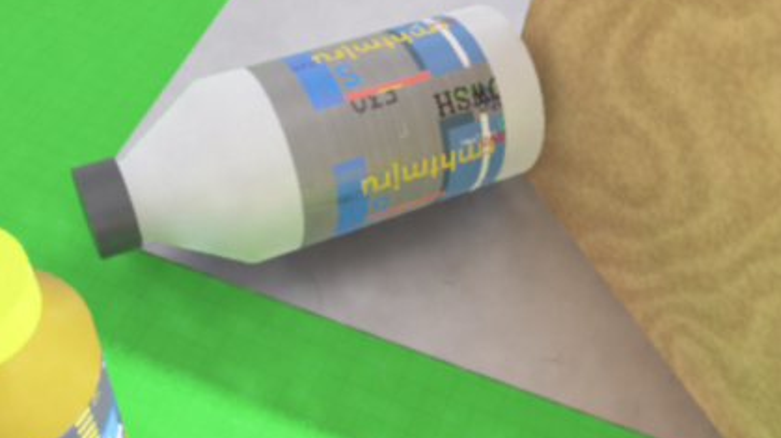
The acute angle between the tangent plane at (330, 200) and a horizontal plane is 73°.
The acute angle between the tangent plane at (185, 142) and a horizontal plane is 32°.
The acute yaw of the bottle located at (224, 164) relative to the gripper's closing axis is 25°.
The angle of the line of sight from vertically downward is 37°.
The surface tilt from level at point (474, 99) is 39°.
